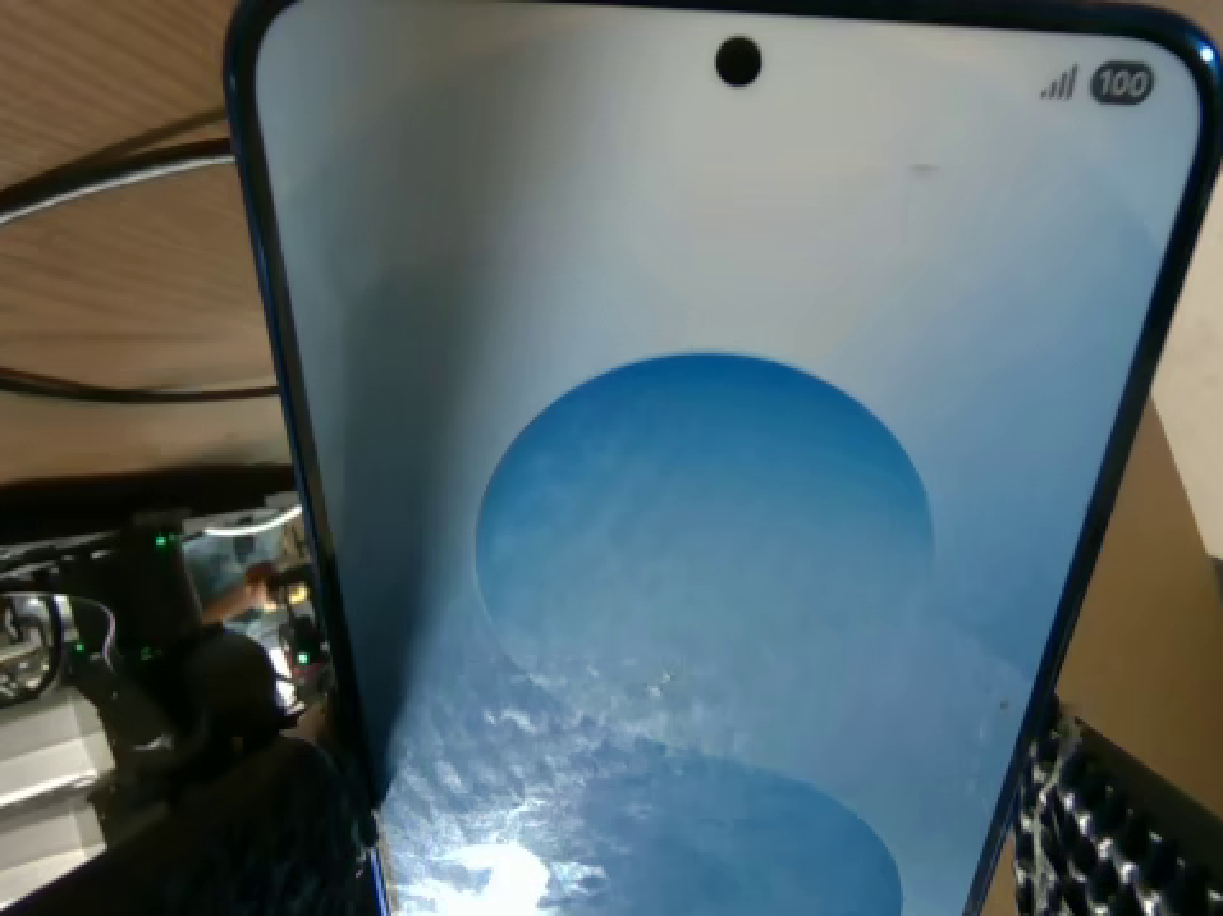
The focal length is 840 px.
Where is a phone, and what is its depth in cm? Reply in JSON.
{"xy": [725, 259], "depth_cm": 6.8}
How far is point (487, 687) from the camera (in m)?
0.085
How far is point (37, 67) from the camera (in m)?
0.129
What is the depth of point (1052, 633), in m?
0.083
